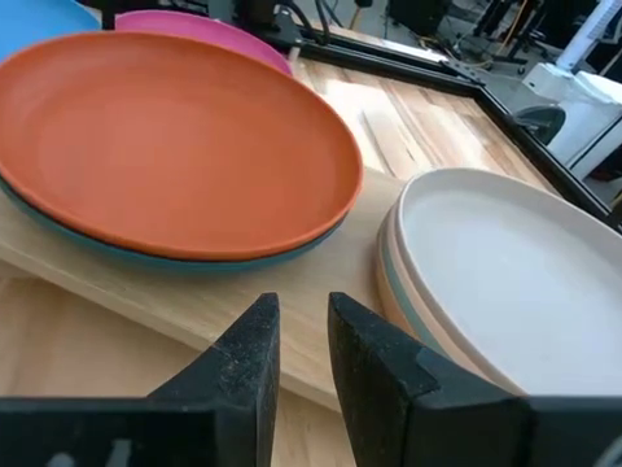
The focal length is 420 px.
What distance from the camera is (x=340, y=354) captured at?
9.8cm

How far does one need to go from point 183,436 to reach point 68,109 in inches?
9.22

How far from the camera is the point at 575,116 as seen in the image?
2290mm

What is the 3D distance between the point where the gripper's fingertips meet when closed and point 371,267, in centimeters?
14.3

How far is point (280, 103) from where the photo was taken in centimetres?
27.7

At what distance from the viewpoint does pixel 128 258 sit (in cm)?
15.7

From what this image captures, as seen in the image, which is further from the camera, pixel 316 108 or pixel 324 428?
pixel 316 108

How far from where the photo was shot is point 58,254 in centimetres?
17.6

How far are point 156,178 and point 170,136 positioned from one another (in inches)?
1.51

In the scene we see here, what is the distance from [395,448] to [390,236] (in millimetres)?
153

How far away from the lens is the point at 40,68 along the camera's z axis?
0.207m

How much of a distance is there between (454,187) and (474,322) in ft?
0.306

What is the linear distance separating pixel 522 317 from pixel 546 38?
177.64 inches

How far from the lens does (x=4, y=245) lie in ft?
0.552

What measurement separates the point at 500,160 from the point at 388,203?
30.5 cm

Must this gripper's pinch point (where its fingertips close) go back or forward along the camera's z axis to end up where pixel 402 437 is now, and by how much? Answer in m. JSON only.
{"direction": "back", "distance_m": 0.043}

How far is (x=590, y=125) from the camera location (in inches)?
89.55

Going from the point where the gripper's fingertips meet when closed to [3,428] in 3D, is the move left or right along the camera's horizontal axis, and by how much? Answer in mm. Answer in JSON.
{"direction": "left", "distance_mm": 26}

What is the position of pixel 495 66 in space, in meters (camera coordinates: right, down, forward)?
(1.677, -1.526, 4.020)

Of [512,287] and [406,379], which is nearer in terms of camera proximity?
[406,379]

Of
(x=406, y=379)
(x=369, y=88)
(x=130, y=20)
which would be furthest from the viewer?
(x=369, y=88)

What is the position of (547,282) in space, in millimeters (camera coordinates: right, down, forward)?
(141, 29, 266)

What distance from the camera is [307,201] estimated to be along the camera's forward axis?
23.7 centimetres

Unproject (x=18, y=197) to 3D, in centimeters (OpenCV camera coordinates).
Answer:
(-11.0, -1.3, 14.8)

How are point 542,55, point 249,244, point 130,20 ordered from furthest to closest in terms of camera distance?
point 542,55, point 130,20, point 249,244

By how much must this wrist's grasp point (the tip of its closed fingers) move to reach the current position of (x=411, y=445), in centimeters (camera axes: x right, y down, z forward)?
(1.5, 1.3, -4.6)

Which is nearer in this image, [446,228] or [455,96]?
[446,228]
